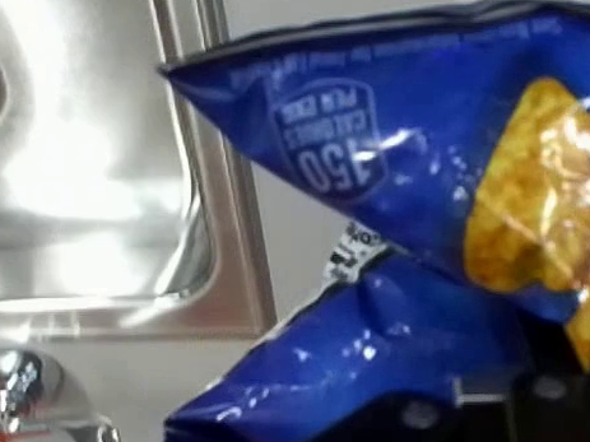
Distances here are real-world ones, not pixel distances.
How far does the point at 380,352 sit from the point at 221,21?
15.94 inches

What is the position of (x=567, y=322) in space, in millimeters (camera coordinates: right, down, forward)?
(40, 15, 135)

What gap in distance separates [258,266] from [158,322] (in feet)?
0.287

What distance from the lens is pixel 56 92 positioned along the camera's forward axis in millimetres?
650

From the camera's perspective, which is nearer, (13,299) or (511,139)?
(511,139)

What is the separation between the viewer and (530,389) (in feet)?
0.411

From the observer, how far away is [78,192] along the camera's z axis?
69.0 centimetres

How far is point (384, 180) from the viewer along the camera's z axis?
0.139 m

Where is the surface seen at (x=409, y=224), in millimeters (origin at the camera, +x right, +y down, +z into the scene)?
(17, 1, 141)

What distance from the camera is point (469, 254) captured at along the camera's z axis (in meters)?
0.138

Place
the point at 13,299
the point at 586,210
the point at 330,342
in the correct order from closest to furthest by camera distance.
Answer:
the point at 586,210 < the point at 330,342 < the point at 13,299

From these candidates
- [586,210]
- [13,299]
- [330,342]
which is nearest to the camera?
[586,210]

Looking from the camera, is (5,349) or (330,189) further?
(5,349)

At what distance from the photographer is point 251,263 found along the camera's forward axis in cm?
60.1

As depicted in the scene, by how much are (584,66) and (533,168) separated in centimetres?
1.7

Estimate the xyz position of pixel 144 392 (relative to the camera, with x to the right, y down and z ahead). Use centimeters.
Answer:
(-10.8, 12.5, 68.4)

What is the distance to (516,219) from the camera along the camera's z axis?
0.133 m

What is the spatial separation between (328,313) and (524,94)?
2.14 inches

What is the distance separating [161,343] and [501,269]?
540 mm

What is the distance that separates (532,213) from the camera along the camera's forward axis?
0.133 meters

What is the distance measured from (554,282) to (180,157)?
53.6cm

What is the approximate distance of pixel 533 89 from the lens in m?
0.136
